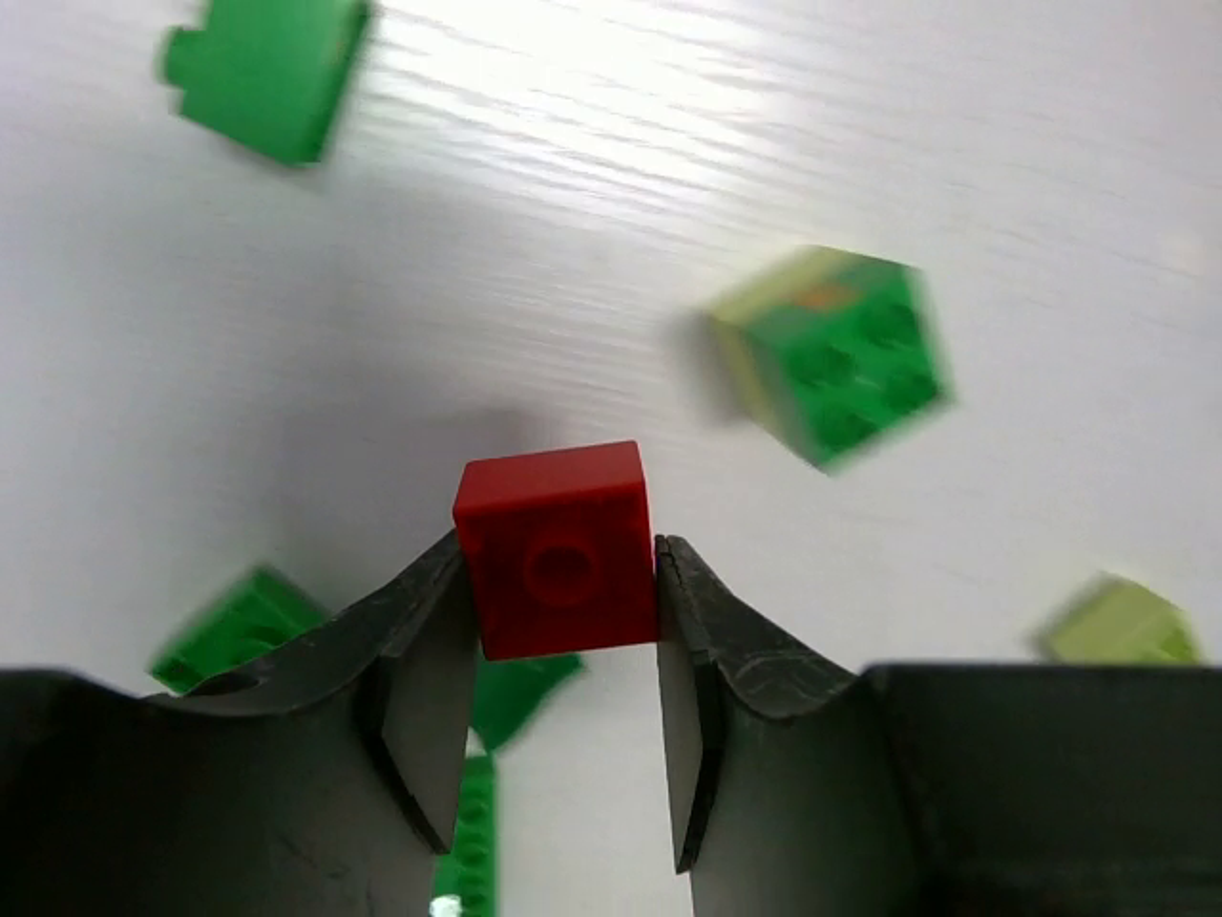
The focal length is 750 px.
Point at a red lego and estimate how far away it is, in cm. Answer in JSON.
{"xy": [554, 524], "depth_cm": 12.3}
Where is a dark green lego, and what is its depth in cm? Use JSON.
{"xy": [264, 610], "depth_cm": 16.7}
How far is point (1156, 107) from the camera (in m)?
0.186
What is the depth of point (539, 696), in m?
0.188
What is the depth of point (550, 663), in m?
0.187
